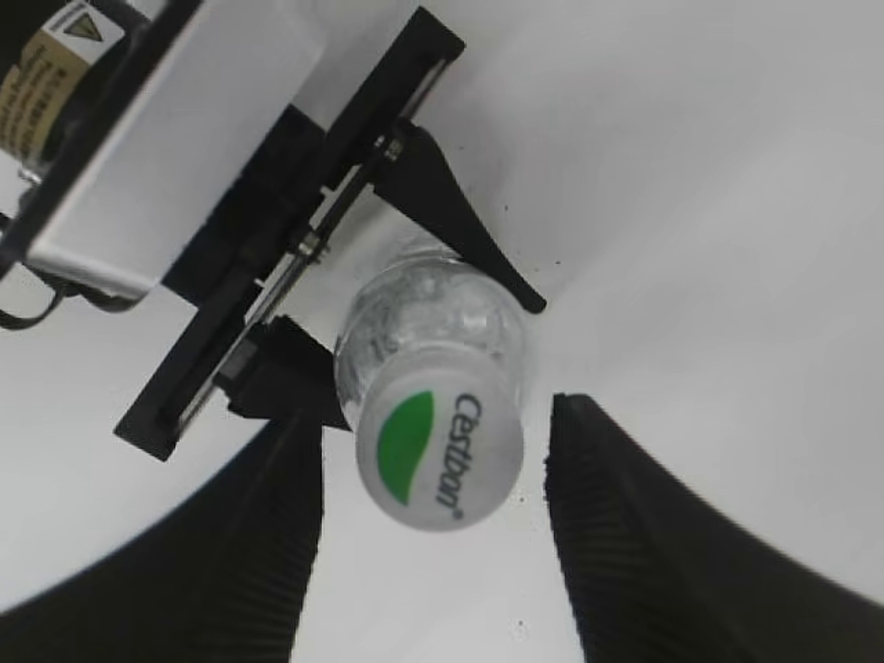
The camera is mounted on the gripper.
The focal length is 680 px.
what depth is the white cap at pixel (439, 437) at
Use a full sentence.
The white cap at pixel (439, 437) sits 4.7 in from the camera.
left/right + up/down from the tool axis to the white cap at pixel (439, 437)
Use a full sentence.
To line the gripper up with the white cap at pixel (439, 437), it should move 0.0 in right and 0.1 in up.
